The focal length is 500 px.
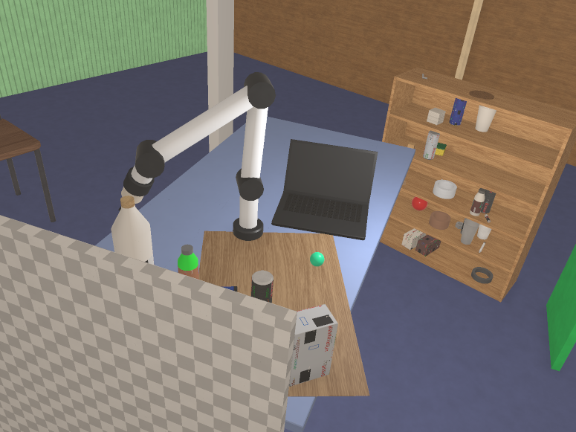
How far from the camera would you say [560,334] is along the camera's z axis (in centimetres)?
207.1

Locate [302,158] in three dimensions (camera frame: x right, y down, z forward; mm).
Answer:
(53, -203, 1769)

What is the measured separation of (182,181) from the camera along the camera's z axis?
1834 millimetres

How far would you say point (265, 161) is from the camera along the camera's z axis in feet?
6.58

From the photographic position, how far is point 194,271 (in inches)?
51.49

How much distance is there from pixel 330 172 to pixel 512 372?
1147mm

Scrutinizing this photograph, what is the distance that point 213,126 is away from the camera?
51.55 inches

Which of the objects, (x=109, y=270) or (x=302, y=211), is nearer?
(x=109, y=270)

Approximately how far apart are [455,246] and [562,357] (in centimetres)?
66.6

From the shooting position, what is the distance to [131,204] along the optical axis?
1.13 metres

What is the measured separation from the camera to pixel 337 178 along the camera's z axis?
1.76 m

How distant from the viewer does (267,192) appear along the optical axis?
5.924 ft

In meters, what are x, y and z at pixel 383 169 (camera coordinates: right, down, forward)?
(0.386, -0.190, 2.025)

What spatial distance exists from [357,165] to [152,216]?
71.4cm

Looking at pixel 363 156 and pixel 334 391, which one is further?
pixel 363 156

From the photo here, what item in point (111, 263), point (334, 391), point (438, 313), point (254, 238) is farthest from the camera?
point (438, 313)

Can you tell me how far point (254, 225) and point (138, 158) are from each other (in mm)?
435
